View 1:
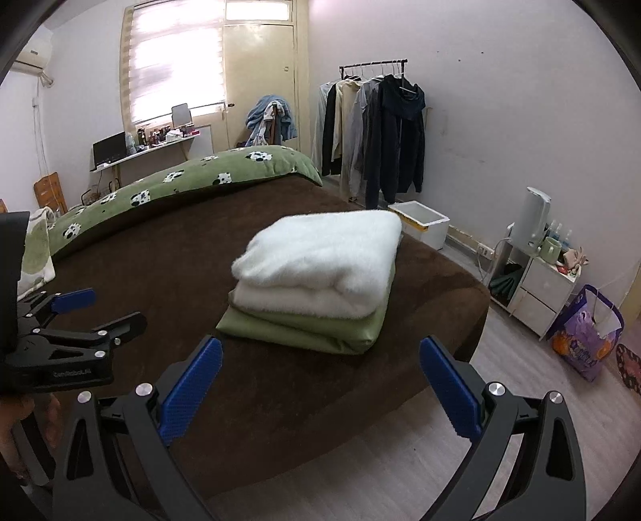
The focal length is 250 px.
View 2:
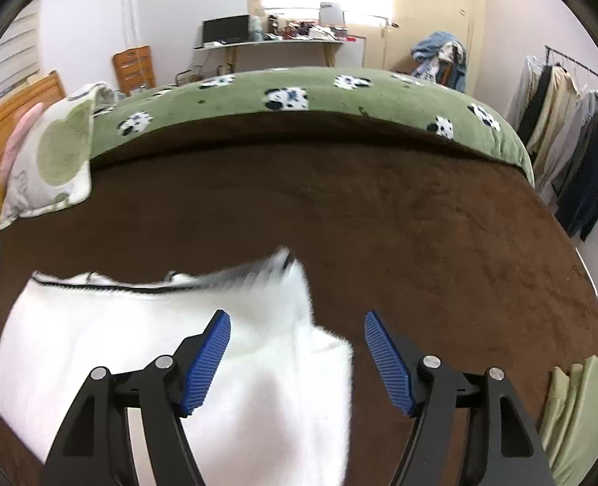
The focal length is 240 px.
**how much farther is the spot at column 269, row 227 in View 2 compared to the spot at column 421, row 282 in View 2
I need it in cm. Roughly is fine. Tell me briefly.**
The gap is 7cm.

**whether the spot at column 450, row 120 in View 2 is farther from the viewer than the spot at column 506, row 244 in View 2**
Yes

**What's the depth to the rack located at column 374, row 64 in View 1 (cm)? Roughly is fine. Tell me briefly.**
About 116cm.

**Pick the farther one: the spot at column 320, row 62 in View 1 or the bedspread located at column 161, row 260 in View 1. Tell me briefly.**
The spot at column 320, row 62 in View 1 is farther.

